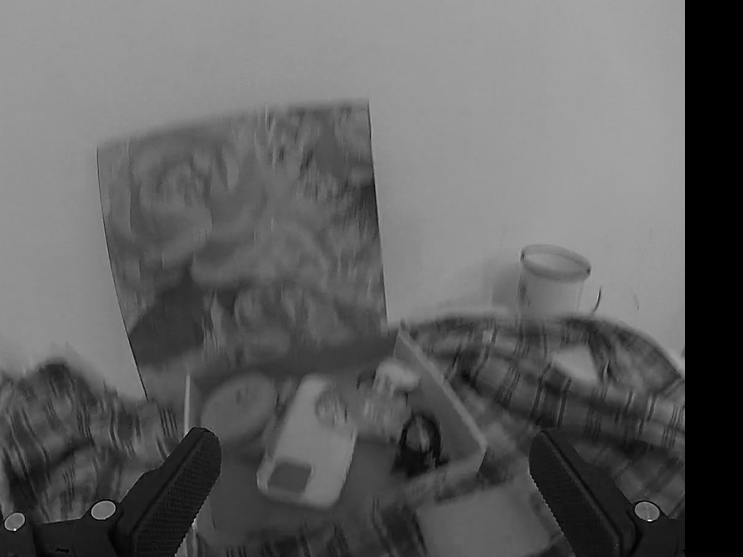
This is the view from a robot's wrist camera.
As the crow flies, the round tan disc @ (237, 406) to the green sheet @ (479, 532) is 23.4cm.
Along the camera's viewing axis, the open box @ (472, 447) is 27.8cm out.
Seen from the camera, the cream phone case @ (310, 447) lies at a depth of 31.7cm.
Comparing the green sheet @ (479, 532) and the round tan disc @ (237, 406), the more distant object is the round tan disc.
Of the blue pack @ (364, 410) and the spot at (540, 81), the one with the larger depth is the spot at (540, 81).
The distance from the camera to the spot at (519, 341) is 39.5cm.
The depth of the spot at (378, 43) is 37.7cm.
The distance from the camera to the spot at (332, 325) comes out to 41.4cm.
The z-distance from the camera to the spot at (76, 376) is 34.3cm.
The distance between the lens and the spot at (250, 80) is 35.4cm.
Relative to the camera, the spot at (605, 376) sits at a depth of 36.1cm.
